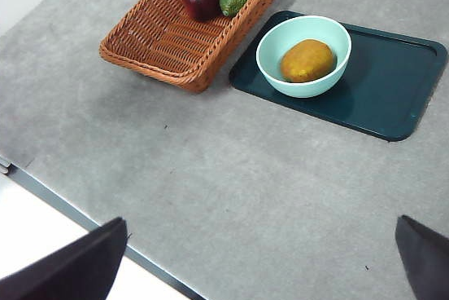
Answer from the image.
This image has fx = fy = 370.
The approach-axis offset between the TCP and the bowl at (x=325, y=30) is 40.1 cm.
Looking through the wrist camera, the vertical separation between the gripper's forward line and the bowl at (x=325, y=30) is 3.1 cm up.
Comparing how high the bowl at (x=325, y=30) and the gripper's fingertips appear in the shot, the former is higher.
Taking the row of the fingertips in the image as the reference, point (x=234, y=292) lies below it.
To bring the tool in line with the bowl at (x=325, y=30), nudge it right.
